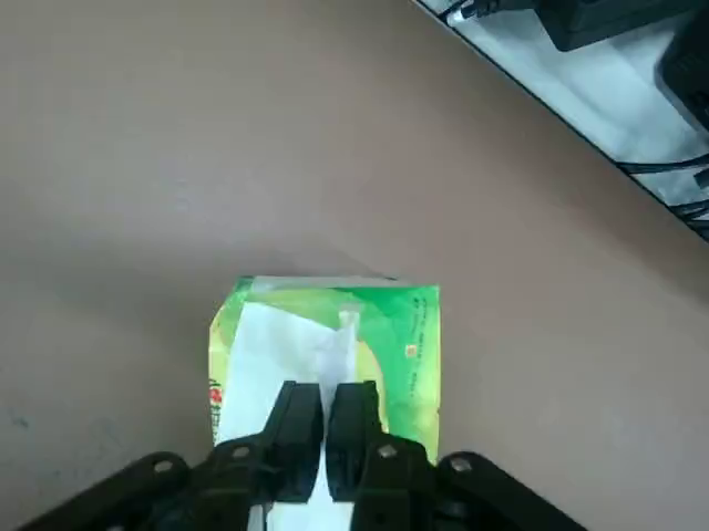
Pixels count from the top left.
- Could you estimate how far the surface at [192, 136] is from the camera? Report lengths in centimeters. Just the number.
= 23.6
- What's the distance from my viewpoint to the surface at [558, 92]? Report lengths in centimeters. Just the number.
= 29.6
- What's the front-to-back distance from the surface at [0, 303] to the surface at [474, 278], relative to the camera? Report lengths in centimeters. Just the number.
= 6.0
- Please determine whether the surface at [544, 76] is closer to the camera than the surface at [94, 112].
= No
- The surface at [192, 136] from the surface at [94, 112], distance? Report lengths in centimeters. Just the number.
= 5.0
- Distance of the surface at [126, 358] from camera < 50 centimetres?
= Yes
